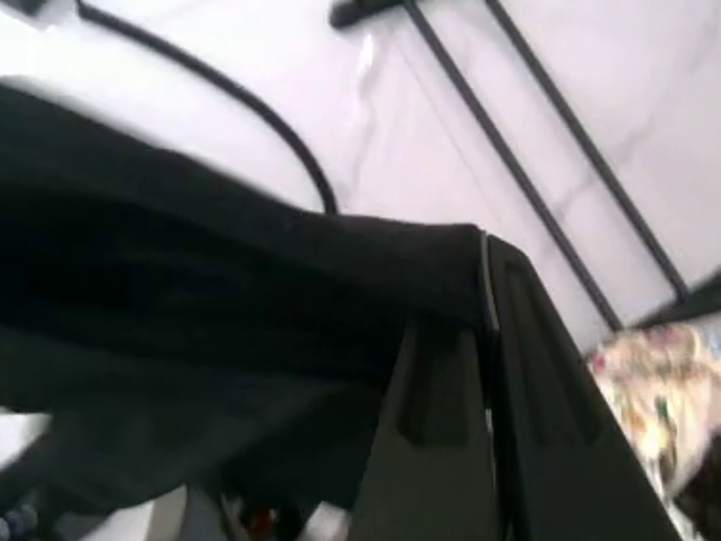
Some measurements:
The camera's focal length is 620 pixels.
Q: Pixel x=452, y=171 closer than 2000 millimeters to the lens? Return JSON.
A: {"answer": true}
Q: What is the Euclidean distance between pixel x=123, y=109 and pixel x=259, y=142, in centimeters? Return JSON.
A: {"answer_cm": 21.1}
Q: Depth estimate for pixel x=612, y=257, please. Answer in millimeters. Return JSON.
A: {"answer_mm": 1021}
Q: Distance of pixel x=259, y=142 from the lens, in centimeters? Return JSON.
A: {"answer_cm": 101.5}
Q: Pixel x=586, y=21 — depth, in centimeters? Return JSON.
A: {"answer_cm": 112.8}
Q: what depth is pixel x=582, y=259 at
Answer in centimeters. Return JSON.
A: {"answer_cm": 101.7}
